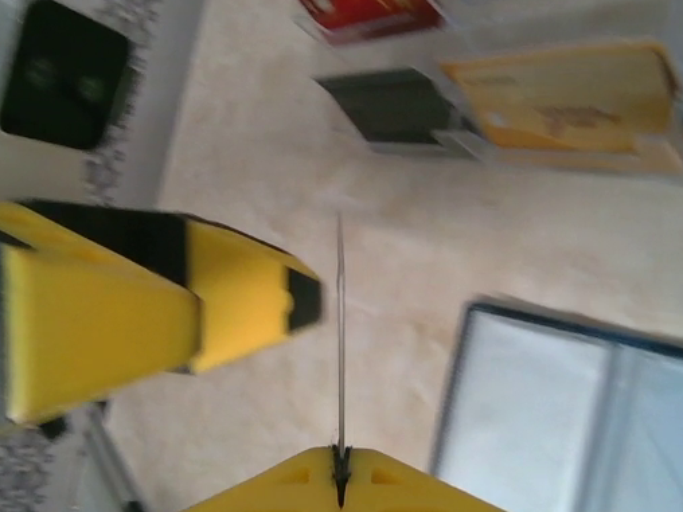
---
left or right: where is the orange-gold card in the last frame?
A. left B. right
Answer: B. right
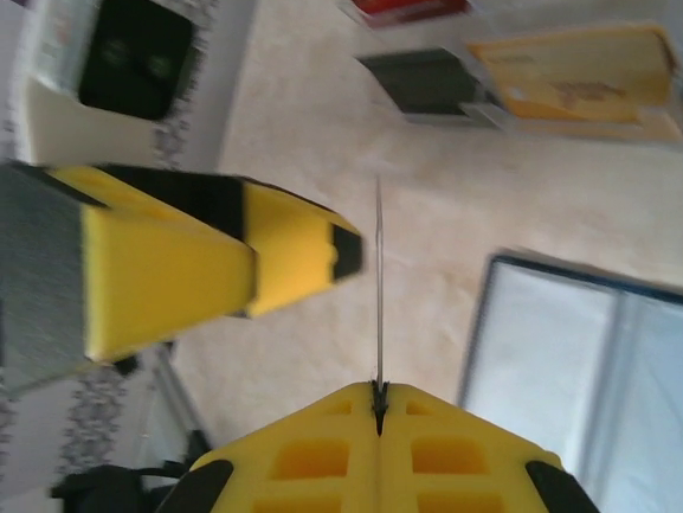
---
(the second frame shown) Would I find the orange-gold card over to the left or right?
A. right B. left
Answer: A. right
